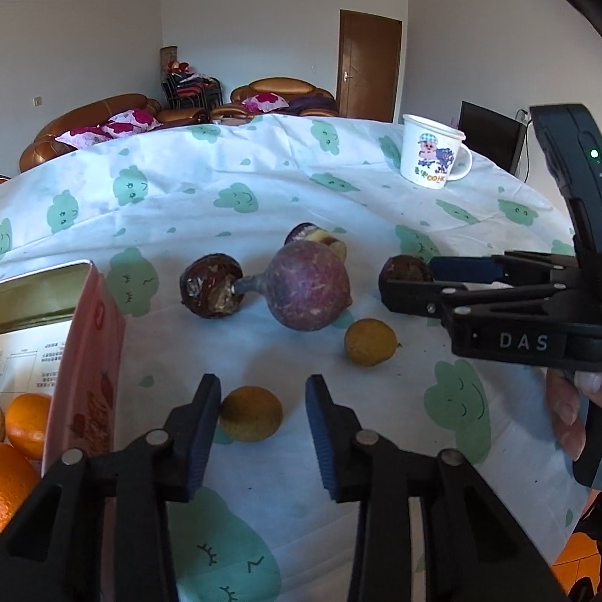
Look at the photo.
Find a pink tin and give the pixel.
(89, 365)

Please work out how wide the dark half fruit at (212, 285) is.
about 1.1 inches

Point to a large purple fruit.
(308, 285)

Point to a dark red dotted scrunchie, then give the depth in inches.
There isn't a dark red dotted scrunchie in this view.

